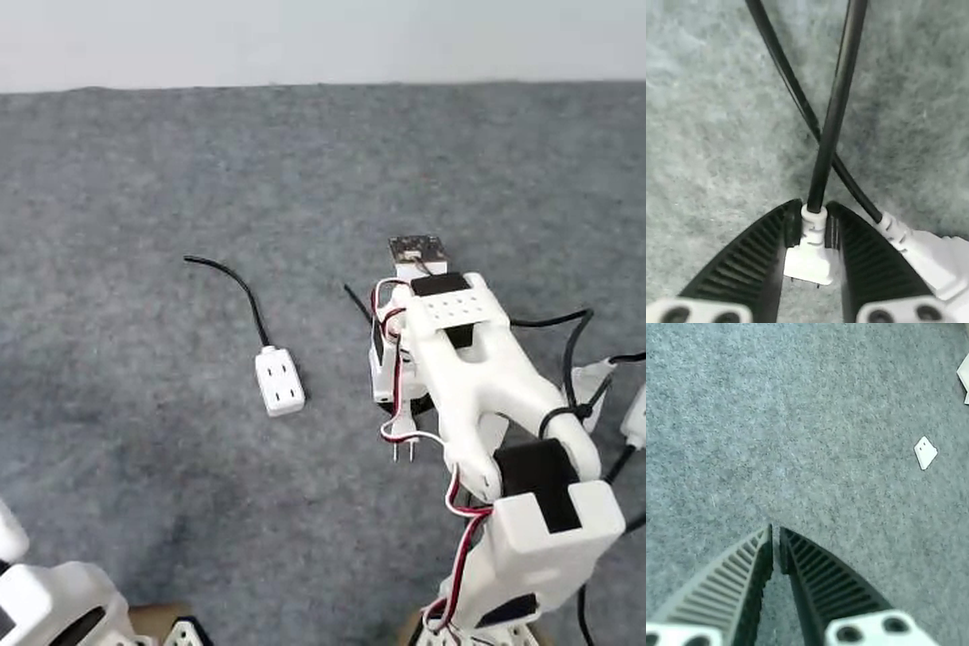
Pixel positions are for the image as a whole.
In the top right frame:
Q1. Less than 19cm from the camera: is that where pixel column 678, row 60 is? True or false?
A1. True.

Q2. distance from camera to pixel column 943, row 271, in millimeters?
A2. About 114mm.

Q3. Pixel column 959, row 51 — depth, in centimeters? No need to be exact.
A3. About 9cm.

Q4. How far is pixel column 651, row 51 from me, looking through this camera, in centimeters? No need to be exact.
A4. About 11cm.

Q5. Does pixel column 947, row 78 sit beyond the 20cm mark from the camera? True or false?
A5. False.

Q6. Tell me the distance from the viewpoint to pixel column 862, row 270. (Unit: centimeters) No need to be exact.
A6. About 9cm.

